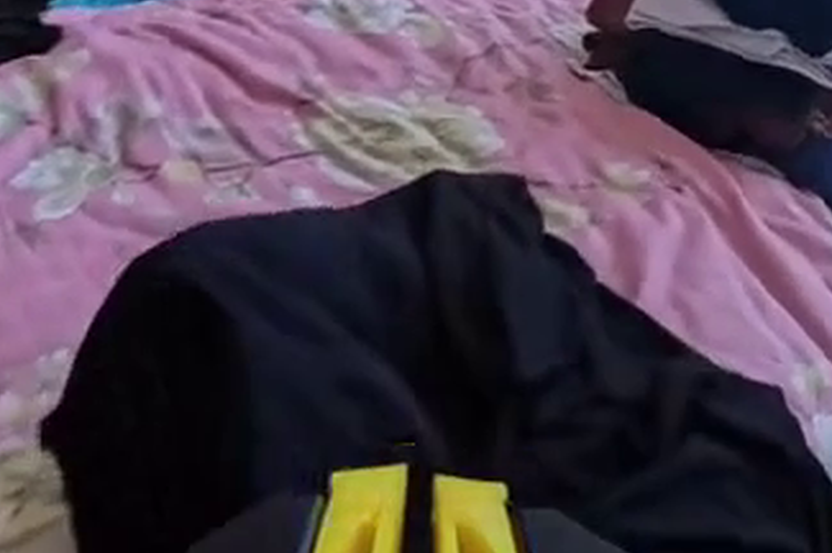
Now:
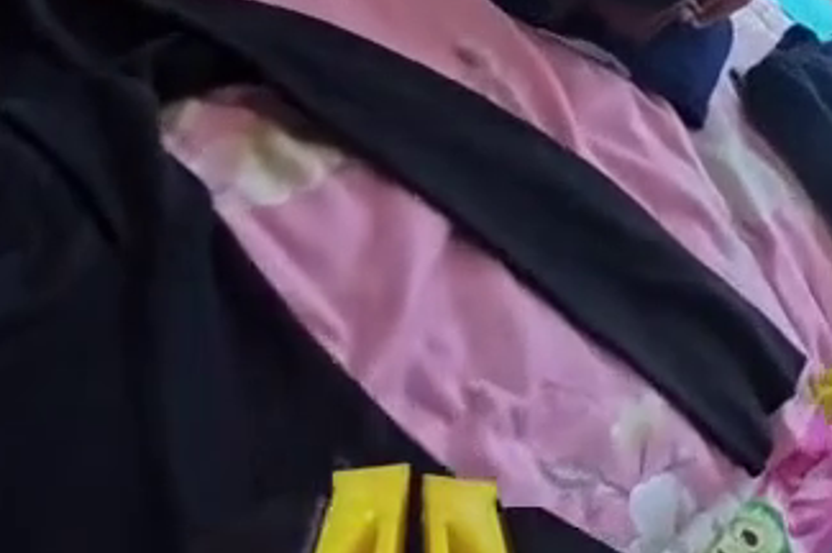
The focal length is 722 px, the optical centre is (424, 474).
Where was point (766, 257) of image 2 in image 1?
out of view
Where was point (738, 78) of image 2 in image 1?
out of view
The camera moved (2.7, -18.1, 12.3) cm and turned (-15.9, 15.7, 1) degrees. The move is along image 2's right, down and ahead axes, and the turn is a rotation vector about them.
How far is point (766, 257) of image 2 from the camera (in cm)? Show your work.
In image 1: out of view, so can't triangulate
Depth by eye ≈ 48.6 cm
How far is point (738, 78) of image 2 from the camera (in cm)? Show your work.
In image 1: out of view, so can't triangulate
Depth by eye ≈ 58.2 cm
